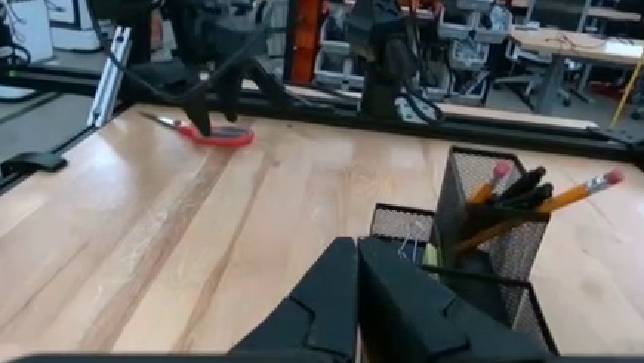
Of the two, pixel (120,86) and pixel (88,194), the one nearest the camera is pixel (88,194).
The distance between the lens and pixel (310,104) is 698 millimeters.
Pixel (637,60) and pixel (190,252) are 2243 millimeters apart.
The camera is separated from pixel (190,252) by 394 millimeters.
